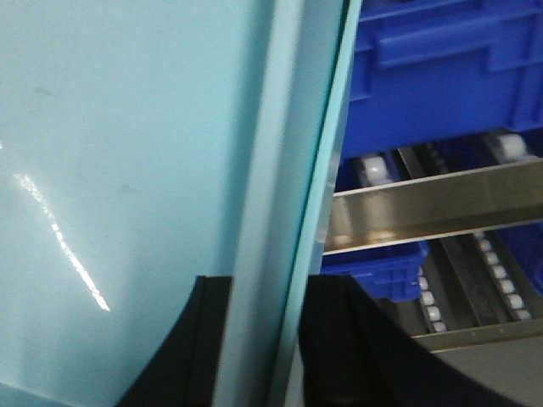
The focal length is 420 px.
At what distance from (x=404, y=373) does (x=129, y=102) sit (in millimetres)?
148

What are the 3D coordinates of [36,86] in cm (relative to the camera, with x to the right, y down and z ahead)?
(-9.9, -4.4, 17.7)

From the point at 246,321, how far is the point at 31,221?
0.129 meters

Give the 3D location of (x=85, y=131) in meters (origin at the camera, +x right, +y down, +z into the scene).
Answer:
(-0.078, -0.025, 0.179)

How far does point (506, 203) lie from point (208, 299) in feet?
1.383

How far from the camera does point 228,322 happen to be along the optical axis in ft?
0.318

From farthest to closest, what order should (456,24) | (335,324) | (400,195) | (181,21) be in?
(400,195), (456,24), (181,21), (335,324)

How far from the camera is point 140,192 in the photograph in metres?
0.178

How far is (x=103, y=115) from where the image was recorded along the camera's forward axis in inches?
6.96

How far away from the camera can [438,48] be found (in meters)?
0.348

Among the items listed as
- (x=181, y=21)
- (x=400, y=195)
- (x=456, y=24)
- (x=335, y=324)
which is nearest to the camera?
(x=335, y=324)

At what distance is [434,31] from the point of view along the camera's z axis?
344mm

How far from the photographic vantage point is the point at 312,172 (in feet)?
0.386

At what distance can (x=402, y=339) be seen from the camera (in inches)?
3.15

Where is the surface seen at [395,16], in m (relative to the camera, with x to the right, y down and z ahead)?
(0.102, -0.142, 0.345)

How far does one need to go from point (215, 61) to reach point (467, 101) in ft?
1.030

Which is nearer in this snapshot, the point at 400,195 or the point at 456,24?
the point at 456,24

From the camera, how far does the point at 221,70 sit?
168 millimetres

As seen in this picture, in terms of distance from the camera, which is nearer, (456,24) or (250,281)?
(250,281)

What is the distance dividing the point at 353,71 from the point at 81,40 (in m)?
0.260

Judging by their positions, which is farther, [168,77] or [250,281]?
[168,77]

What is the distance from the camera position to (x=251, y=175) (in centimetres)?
10.1

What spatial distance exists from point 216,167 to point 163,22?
61 mm
